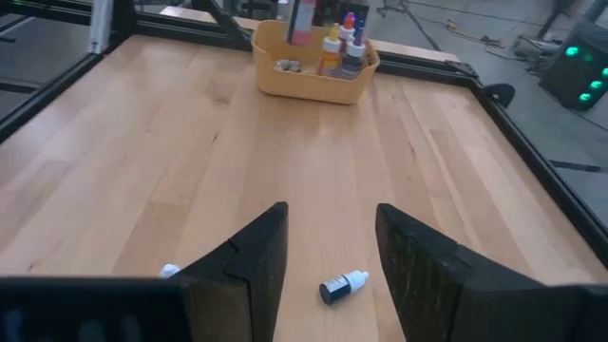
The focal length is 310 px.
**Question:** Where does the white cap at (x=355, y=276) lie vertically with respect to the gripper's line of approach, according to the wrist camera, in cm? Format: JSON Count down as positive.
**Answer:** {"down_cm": 13.5}

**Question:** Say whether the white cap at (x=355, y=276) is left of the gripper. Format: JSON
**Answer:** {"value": false}

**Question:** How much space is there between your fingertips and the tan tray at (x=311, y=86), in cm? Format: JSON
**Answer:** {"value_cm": 41.5}

